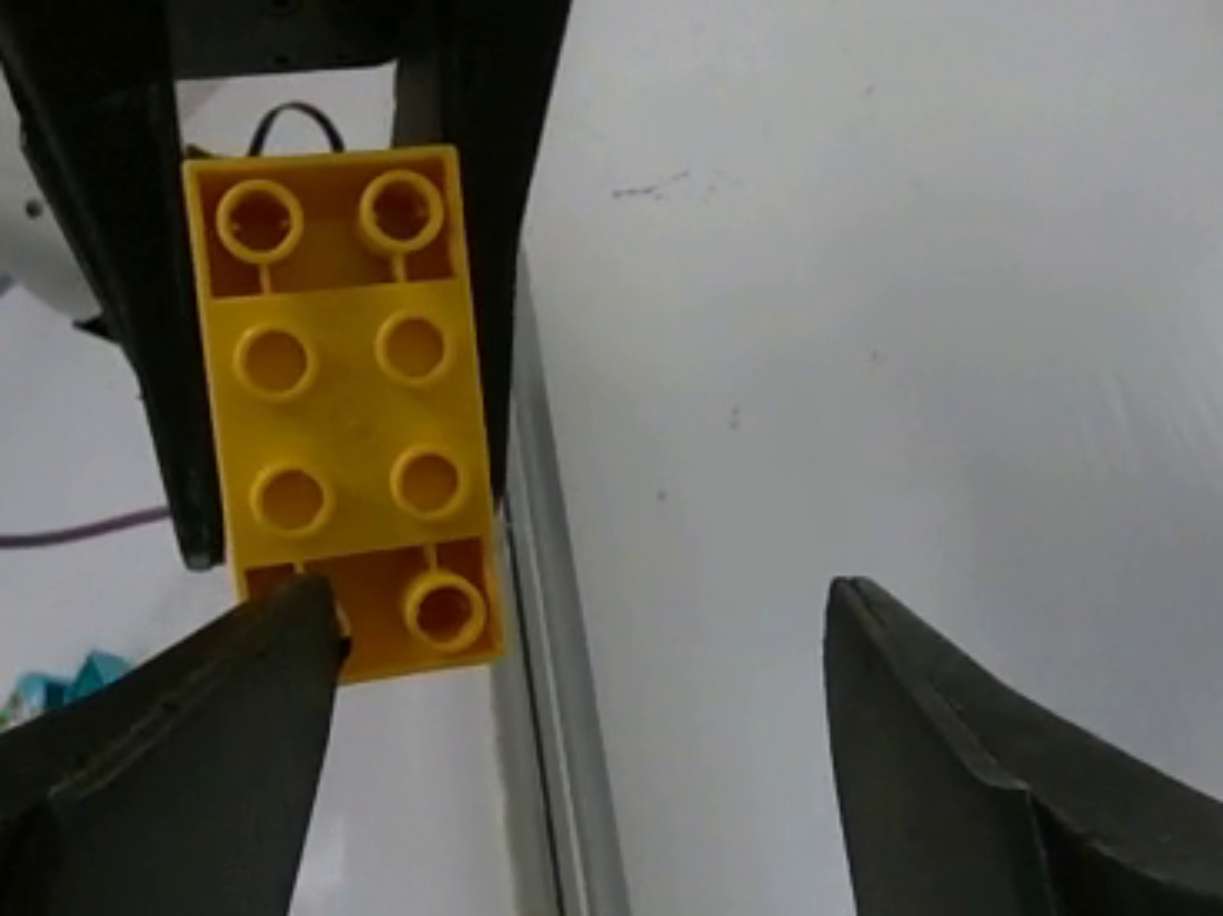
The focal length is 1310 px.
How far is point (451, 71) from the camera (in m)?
0.165
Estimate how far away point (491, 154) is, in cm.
17.0
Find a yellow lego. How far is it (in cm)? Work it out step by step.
Pixel: (334, 268)
Edges: (319, 157), (376, 673)
Size in the image = √((376 − 319)² + (673 − 157)²) = 519 px
Physical size ≈ 6.2 cm
Depth = focal length × physical size ÷ size in the image = 1310 × 6.2 ÷ 519 = 15.6 cm
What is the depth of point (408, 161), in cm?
15.6
